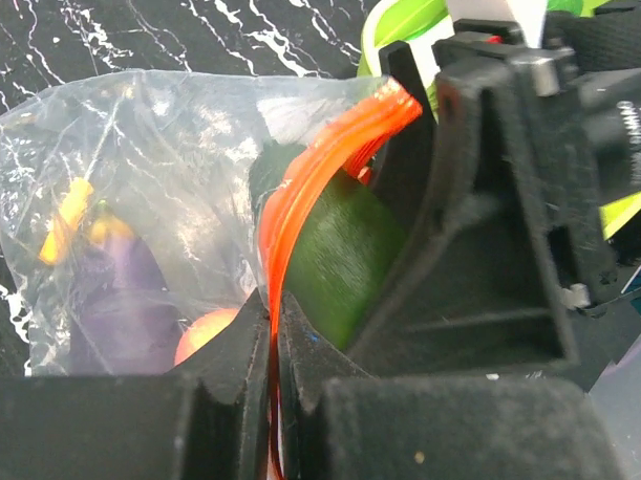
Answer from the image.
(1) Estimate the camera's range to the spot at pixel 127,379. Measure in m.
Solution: Approx. 0.03 m
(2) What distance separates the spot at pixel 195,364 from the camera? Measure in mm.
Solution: Approx. 84 mm
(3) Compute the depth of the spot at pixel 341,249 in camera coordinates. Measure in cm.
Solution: Approx. 16 cm
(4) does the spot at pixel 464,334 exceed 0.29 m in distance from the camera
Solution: No
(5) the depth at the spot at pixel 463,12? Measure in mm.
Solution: Approx. 160 mm
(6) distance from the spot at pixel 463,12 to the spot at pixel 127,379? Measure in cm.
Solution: Approx. 17 cm
